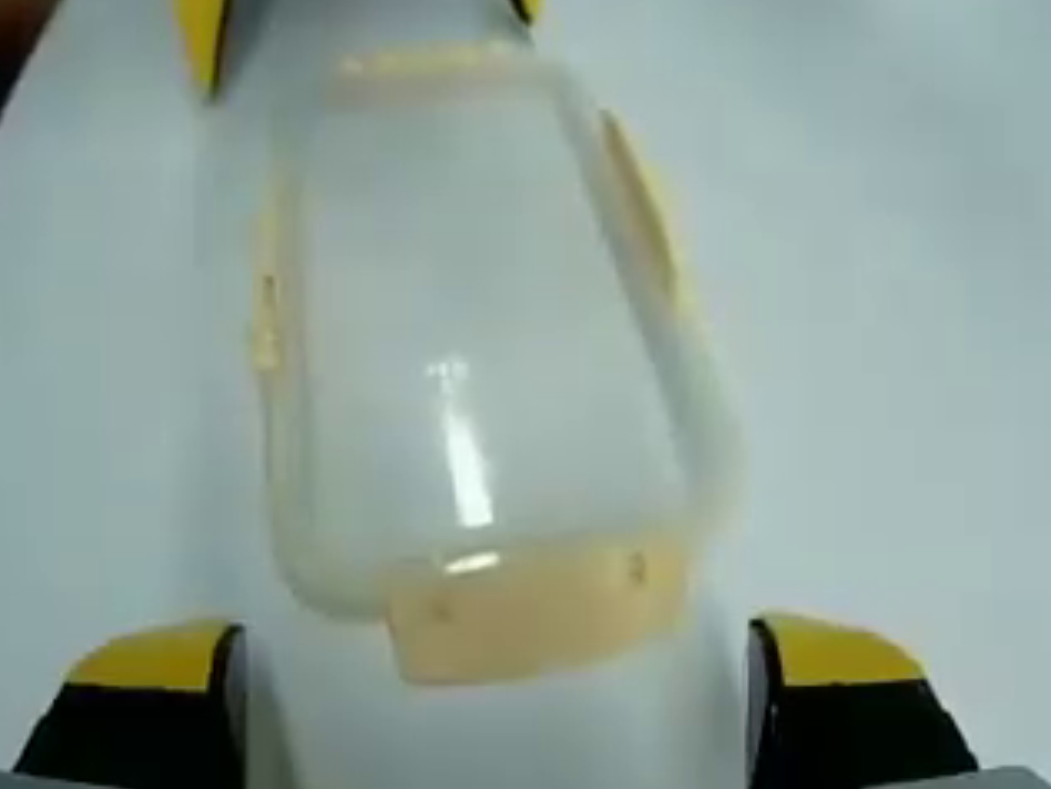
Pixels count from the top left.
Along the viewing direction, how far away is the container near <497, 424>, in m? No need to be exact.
The container near <497, 424> lies at roughly 0.17 metres from the camera.
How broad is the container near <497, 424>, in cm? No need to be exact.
The real width of the container near <497, 424> is roughly 12 centimetres.
